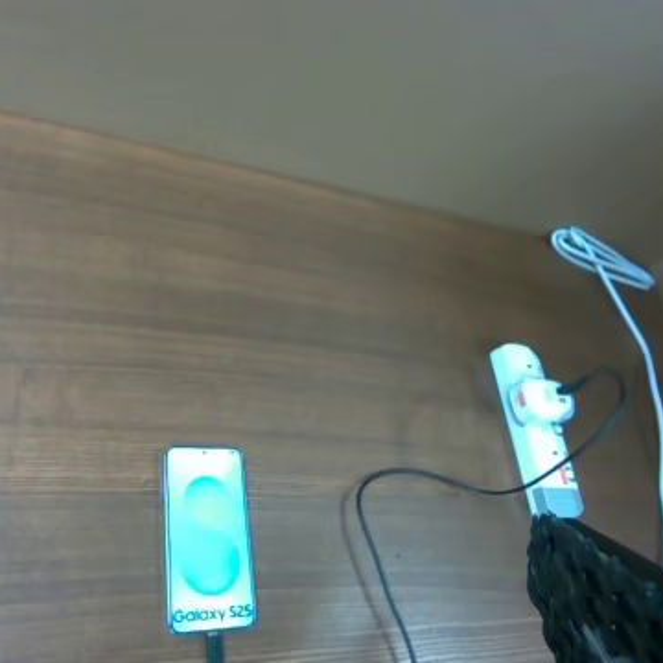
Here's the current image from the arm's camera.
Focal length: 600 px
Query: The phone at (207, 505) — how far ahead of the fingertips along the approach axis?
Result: 314 mm
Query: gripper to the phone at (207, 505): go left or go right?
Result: Left
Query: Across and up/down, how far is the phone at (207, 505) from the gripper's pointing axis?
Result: 47 mm left, 279 mm down
